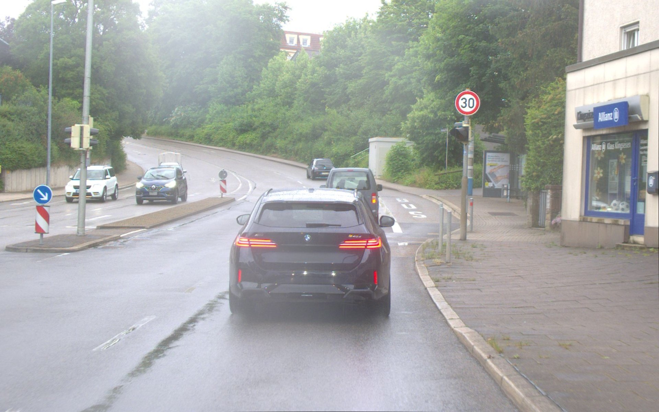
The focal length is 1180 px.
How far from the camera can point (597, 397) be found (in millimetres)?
7916

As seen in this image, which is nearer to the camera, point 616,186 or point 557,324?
point 557,324

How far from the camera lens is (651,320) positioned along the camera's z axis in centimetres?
1269

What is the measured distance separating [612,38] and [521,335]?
1974 cm

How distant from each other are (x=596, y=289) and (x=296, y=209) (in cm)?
526

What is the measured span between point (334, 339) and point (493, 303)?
3058mm

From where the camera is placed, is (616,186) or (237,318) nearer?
(237,318)

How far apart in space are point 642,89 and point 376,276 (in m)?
11.5

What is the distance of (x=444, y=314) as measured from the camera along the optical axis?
14.1m

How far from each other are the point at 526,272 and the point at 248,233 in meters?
7.34

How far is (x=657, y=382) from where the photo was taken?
8.45 meters

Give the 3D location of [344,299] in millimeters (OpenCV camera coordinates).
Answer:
(186, 1036, 12548)

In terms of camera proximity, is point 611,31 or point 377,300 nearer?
point 377,300

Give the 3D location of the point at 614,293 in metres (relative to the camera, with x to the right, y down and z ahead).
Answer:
(3.73, 1.18, 15.24)

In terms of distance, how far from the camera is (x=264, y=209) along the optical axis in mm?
12607

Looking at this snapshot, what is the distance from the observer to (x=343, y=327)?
41.0ft

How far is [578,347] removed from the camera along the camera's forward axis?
10410 millimetres

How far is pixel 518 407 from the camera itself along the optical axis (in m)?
7.95

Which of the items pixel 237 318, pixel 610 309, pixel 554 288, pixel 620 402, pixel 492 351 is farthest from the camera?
pixel 554 288

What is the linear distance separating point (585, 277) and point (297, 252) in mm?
6263

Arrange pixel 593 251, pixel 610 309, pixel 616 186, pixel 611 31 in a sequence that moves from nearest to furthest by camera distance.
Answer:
1. pixel 610 309
2. pixel 593 251
3. pixel 616 186
4. pixel 611 31

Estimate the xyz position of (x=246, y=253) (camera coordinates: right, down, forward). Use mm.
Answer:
(-862, 552, 12578)

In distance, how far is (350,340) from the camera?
12.5 meters
